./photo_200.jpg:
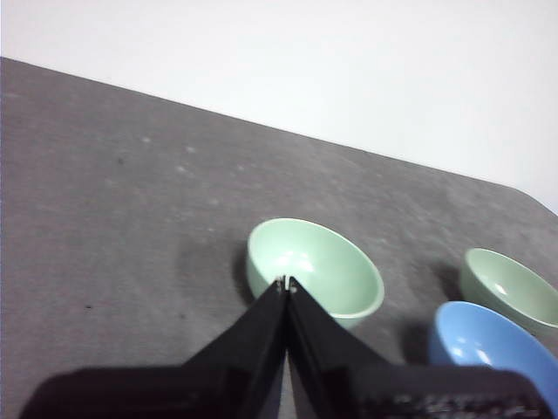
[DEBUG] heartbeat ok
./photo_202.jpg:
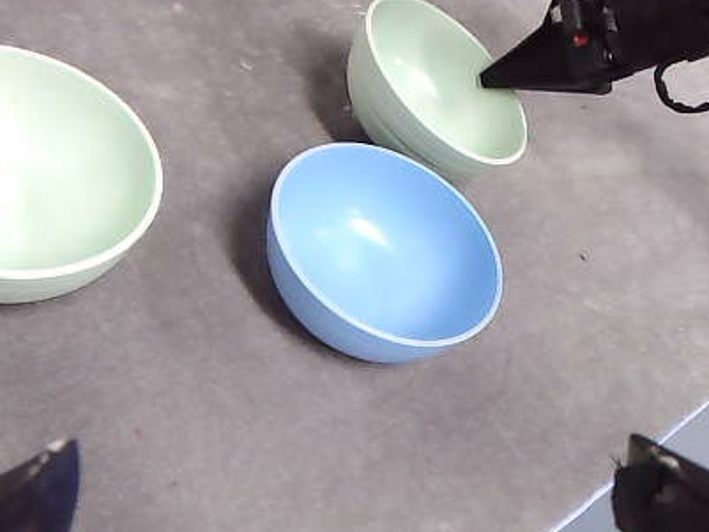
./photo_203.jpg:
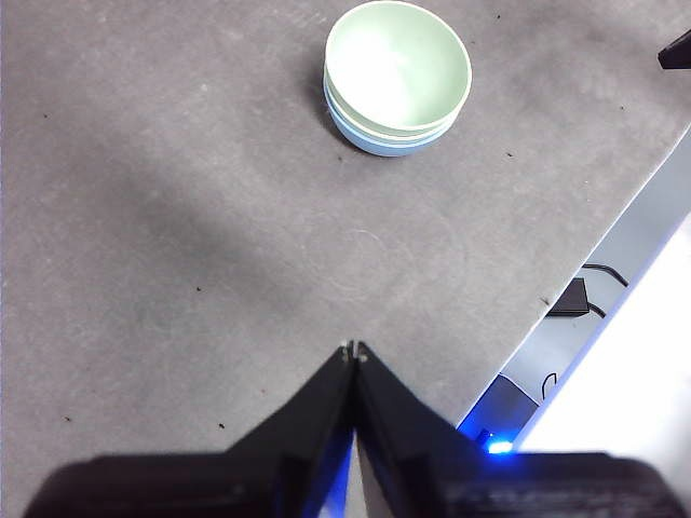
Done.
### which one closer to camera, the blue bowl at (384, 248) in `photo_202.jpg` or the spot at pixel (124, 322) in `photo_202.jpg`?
the spot at pixel (124, 322) in `photo_202.jpg`

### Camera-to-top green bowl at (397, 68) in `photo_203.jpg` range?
53.0cm

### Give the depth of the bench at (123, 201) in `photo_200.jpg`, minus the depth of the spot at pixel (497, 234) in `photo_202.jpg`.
-12.1cm

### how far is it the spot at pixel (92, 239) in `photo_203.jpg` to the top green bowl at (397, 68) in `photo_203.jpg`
35.3cm

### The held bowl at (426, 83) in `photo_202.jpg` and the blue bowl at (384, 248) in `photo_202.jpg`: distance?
17.4cm

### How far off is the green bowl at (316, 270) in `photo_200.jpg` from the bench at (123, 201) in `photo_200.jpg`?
22.8cm

